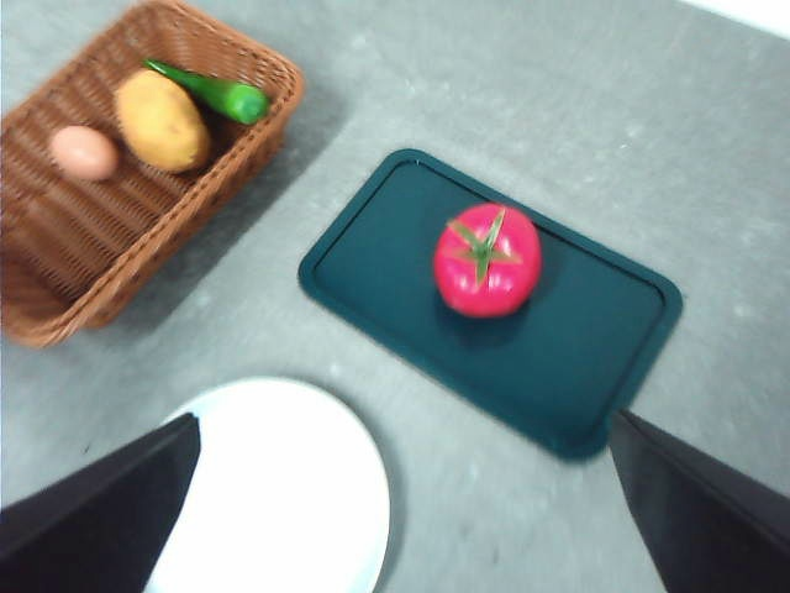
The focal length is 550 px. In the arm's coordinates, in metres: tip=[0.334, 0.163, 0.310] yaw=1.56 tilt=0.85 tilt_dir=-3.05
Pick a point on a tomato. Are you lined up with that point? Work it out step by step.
Tomato: pixel (486, 260)
Going straight down, the gripper lands at: (448, 532)
Error right in the image ~ 0.032 m
Error up in the image ~ 0.161 m
Image right, in the arm's axes = (cos(yaw), sin(yaw)) = (cos(1.56), sin(1.56)) = (0.011, 1.000)
Image up, in the arm's axes = (-sin(yaw), cos(yaw)) = (-1.000, 0.011)
Move = error right * image right + error up * image up = 0.032 * (0.011, 1.000) + 0.161 * (-1.000, 0.011) = (-0.161, 0.034) m
Target = tip + move = (0.334, 0.163) + (-0.161, 0.034) = (0.173, 0.197) m
Length of the move = sqrt((-0.161)**2 + 0.034**2) = 0.165 m
Lined up (within 0.02 m)? 0.165 >= 0.02, so no
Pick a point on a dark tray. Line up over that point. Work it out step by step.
Dark tray: pixel (580, 358)
Going straight down, the gripper lands at: (448, 532)
Error right in the image ~ 0.099 m
Error up in the image ~ 0.116 m
Image right, in the arm's axes = (cos(yaw), sin(yaw)) = (cos(1.56), sin(1.56)) = (0.011, 1.000)
Image up, in the arm's axes = (-sin(yaw), cos(yaw)) = (-1.000, 0.011)
Move = error right * image right + error up * image up = 0.099 * (0.011, 1.000) + 0.116 * (-1.000, 0.011) = (-0.115, 0.100) m
Target = tip + move = (0.334, 0.163) + (-0.115, 0.100) = (0.219, 0.263) m
Length of the move = sqrt((-0.115)**2 + 0.100**2) = 0.152 m
Lined up before the move (within 0.02 m)? 0.152 >= 0.02, so no
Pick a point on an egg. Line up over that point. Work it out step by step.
Egg: pixel (84, 152)
Going straight down, the gripper lands at: (448, 532)
Error right in the image ~ -0.279 m
Error up in the image ~ 0.273 m
Image right, in the arm's axes = (cos(yaw), sin(yaw)) = (cos(1.56), sin(1.56)) = (0.011, 1.000)
Image up, in the arm's axes = (-sin(yaw), cos(yaw)) = (-1.000, 0.011)
Move = error right * image right + error up * image up = -0.279 * (0.011, 1.000) + 0.273 * (-1.000, 0.011) = (-0.276, -0.276) m
Target = tip + move = (0.334, 0.163) + (-0.276, -0.276) = (0.058, -0.113) m
Length of the move = sqrt((-0.276)**2 + (-0.276)**2) = 0.390 m
Lined up before the move (within 0.02 m)? 0.390 >= 0.02, so no
